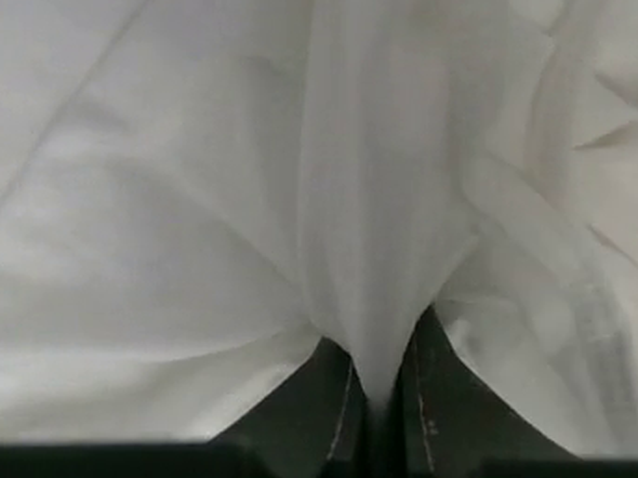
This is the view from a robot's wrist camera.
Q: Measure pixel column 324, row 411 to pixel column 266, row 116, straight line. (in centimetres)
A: Just about 7.4 cm.
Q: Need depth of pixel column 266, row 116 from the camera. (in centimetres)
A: I'd say 14.6 cm.
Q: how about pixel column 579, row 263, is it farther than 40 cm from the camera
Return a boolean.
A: false
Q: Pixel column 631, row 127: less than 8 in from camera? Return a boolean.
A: true
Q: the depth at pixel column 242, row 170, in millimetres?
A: 152 mm.
